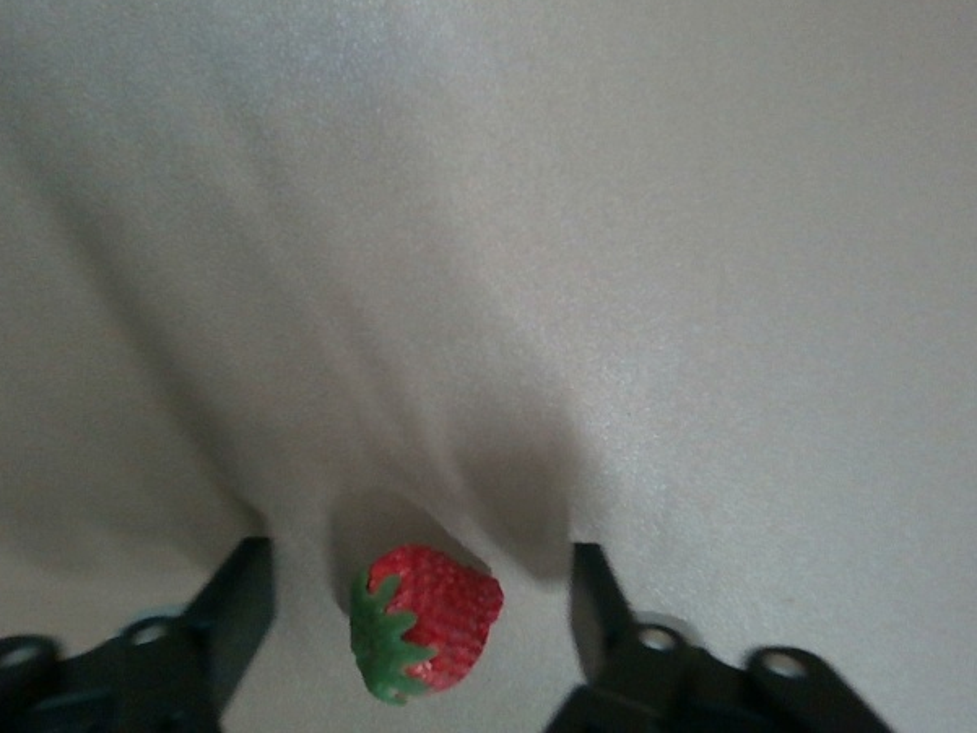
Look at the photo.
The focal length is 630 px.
L/R offset to the strawberry from the tips? Reply in plain English.
=> The side offset from the fingertips to the strawberry works out to 0.3 cm right.
